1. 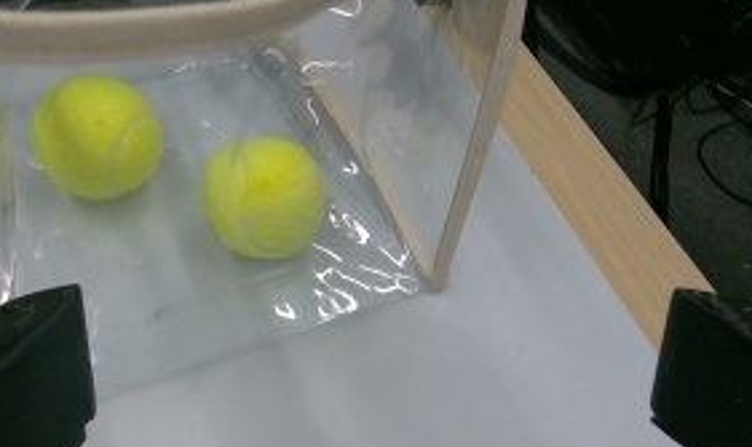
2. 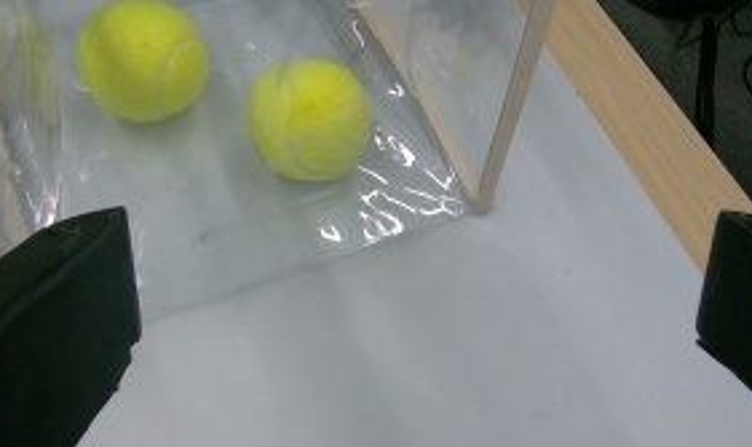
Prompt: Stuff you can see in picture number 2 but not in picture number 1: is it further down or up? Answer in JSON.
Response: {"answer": "down"}

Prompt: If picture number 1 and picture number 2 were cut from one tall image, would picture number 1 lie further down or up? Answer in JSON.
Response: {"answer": "up"}

